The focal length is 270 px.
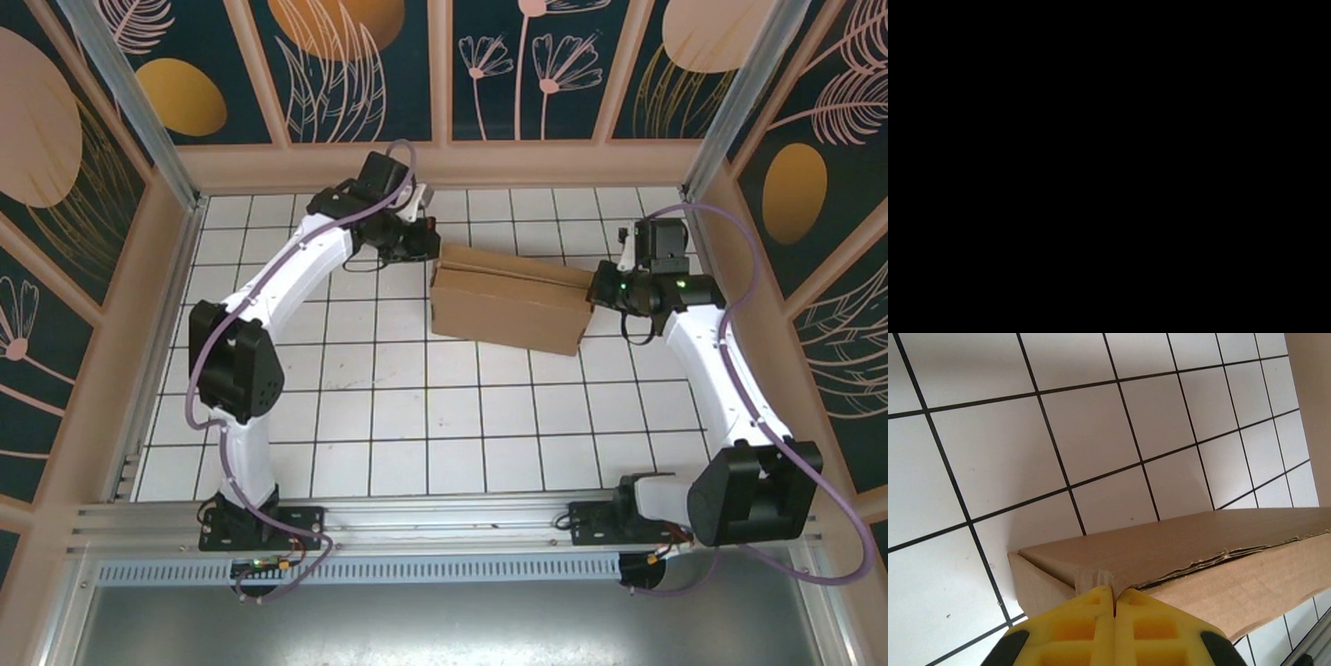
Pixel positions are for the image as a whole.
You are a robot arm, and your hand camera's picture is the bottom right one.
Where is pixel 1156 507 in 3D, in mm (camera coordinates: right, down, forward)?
(60, 8, 343)

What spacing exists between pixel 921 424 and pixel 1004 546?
0.125 metres

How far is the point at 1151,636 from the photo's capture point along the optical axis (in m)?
0.072

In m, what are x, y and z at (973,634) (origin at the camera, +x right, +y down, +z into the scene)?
(-0.119, 0.118, 0.240)

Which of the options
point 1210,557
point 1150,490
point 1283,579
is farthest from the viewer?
point 1150,490

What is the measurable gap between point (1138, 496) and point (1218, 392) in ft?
0.712

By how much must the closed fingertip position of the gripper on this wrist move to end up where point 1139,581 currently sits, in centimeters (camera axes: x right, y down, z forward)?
(1.1, -0.4, 1.0)

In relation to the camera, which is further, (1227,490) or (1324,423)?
(1324,423)

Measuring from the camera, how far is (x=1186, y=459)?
370 mm

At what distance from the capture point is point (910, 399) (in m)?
0.223

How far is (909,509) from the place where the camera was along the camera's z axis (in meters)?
0.221

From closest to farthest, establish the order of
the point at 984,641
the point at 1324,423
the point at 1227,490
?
the point at 984,641 → the point at 1227,490 → the point at 1324,423

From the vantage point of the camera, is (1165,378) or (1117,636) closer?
(1117,636)

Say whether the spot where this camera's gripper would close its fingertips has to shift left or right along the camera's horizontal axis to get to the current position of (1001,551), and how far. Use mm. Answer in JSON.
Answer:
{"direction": "left", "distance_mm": 101}

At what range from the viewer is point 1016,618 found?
25.9 centimetres

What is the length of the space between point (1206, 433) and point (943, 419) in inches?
12.83

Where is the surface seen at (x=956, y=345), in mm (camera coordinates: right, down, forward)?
(-134, -138, 241)

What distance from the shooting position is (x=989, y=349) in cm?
25.4

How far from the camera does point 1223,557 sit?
0.135 m

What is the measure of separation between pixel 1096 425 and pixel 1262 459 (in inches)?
12.24

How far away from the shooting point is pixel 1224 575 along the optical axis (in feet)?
0.428

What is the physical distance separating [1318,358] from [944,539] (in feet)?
2.190

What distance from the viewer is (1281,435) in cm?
48.4

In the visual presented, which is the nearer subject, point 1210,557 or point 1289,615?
point 1210,557

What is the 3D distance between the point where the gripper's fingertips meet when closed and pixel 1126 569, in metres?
0.028

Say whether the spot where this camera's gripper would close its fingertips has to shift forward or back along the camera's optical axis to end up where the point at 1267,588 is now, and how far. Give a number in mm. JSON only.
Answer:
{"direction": "forward", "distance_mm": 61}

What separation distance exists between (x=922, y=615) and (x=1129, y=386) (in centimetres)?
31.2
